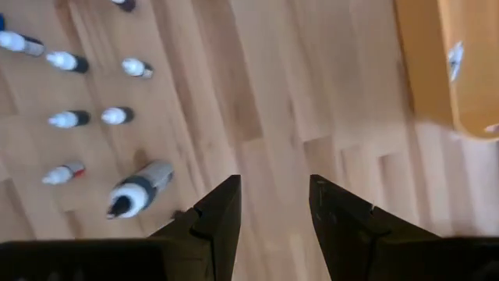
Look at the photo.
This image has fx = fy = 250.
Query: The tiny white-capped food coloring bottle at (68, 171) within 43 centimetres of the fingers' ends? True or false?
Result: true
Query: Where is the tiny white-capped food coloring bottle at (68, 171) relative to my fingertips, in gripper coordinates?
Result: left: 21.8 centimetres; down: 7.4 centimetres; forward: 15.3 centimetres
